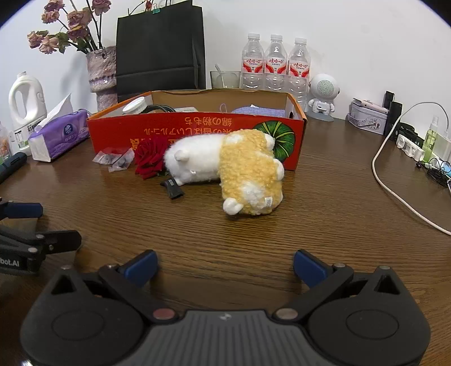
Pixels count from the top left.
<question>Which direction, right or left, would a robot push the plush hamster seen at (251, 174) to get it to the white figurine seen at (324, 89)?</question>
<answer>right</answer>
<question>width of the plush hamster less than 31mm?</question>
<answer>nope</answer>
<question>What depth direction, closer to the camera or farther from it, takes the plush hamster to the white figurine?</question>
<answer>farther</answer>
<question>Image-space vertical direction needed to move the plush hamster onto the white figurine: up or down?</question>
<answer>up</answer>
